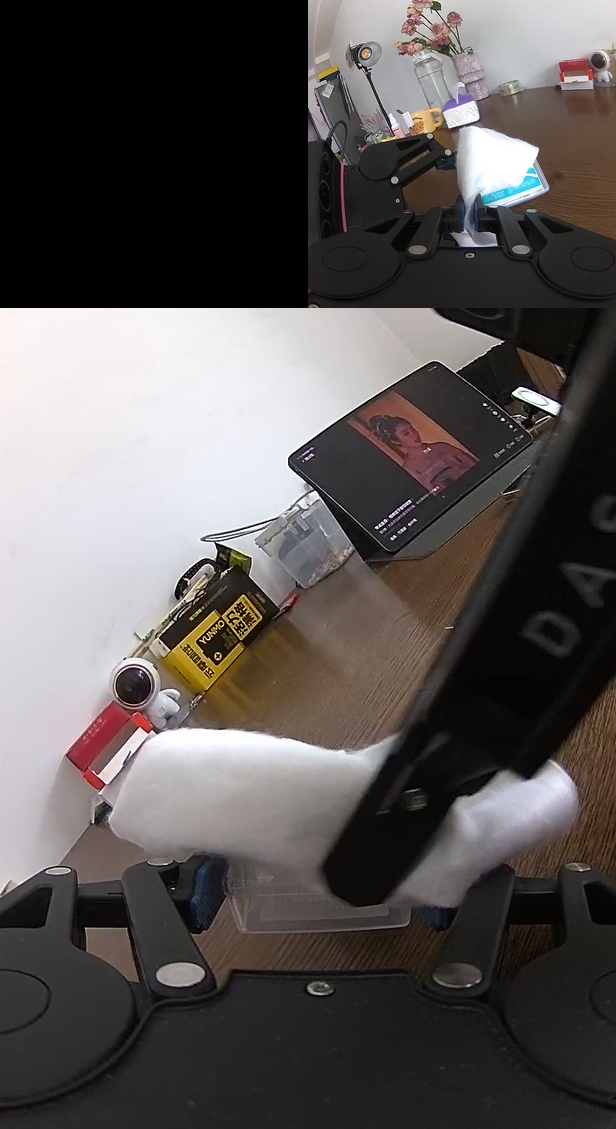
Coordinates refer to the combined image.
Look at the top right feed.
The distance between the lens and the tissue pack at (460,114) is 48.1 cm.
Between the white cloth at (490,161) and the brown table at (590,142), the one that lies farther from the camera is the brown table.
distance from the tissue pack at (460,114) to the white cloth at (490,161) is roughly 35.9 cm
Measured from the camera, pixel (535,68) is 60.6 cm away.
